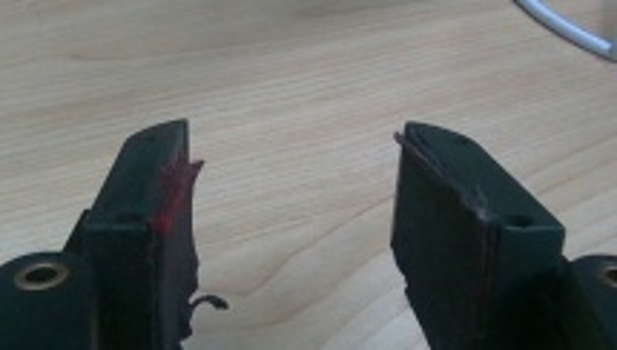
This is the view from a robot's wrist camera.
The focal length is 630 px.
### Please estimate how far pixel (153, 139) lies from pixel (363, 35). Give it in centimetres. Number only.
16.4

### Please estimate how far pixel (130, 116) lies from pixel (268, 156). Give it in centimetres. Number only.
4.8

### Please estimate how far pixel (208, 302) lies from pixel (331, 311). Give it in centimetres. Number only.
3.3

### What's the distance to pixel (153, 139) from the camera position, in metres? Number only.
0.098

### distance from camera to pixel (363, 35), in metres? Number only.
0.247

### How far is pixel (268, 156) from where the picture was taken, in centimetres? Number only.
20.0

